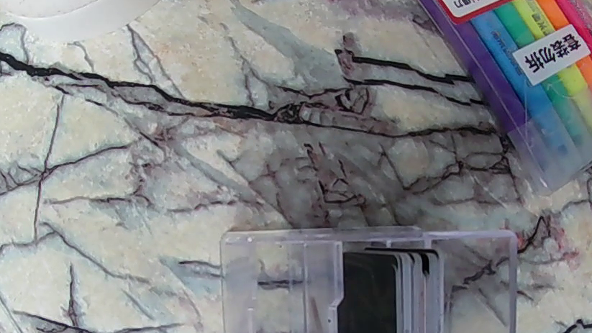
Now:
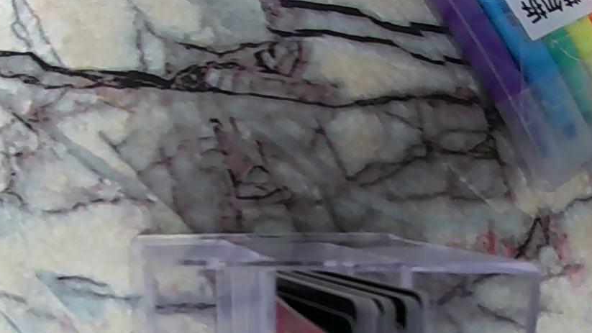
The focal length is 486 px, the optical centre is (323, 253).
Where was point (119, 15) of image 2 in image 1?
[229, 62]
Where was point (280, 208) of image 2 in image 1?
[357, 210]
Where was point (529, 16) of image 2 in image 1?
[531, 67]
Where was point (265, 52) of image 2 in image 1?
[342, 95]
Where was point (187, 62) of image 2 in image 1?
[285, 101]
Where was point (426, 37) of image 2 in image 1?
[456, 84]
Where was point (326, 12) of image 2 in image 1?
[385, 67]
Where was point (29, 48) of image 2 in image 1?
[152, 82]
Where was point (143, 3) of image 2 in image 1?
[248, 53]
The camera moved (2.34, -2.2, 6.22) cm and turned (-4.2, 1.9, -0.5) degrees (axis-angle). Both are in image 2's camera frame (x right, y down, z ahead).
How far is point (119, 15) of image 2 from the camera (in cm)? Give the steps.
In image 1: (229, 62)
Lens distortion: too large to triangulate
Depth ≈ 15.3 cm
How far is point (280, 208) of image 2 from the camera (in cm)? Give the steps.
In image 1: (357, 210)
Lens distortion: small
Corrected for the turn = (357, 210) rotated by (4.2, -1.9, 0.5) degrees = (342, 174)
Parallax in x = 342 - 280 = 62 px
Pixels from centre = 342 - 323 = 19 px
Depth = (focal length · move right - pixels from centre · move ahead) / parallax = (486 · 2.34 - 19 · 6.22) / 62 = (1137.24 - 118.18) / 62 = 1019.06 / 62 = 16.4 cm
